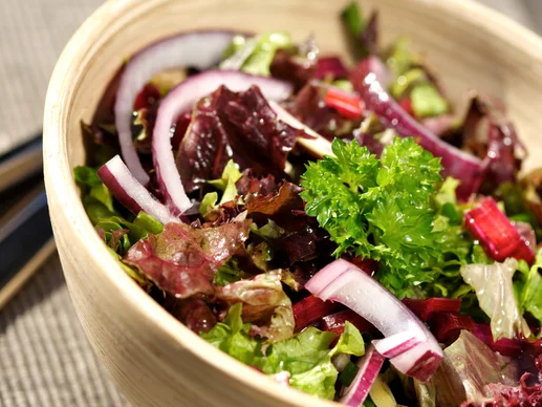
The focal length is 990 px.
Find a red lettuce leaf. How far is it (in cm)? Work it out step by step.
Location: (187, 256)
Endpoints: (125, 261), (246, 238)
Size in the image = sqrt((246 - 125)**2 + (261 - 238)**2) = 123 px
Real size ~ 4.6 cm
Distance from the camera = focal length * real size / size in the image = 990 * 4.6 / 123 = 37.0 cm
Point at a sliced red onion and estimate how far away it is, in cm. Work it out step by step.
Location: (153, 65)
Endpoints: (118, 140), (197, 31)
Size in the image = sqrt((197 - 118)**2 + (140 - 31)**2) = 135 px
Real size ~ 6.3 cm
Distance from the camera = focal length * real size / size in the image = 990 * 6.3 / 135 = 46.2 cm
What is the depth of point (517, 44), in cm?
50.4
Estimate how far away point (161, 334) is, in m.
0.332
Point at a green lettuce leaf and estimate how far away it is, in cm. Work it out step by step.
Location: (280, 354)
Endpoints: (201, 333), (337, 375)
Size in the image = sqrt((337 - 201)**2 + (375 - 333)**2) = 142 px
Real size ~ 5.3 cm
Distance from the camera = focal length * real size / size in the image = 990 * 5.3 / 142 = 37.0 cm
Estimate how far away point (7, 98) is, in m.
0.553
